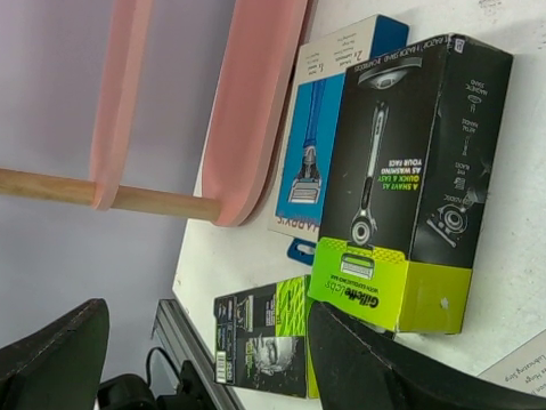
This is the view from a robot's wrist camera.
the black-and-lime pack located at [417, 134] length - 18 centimetres
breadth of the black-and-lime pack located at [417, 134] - 11 centimetres
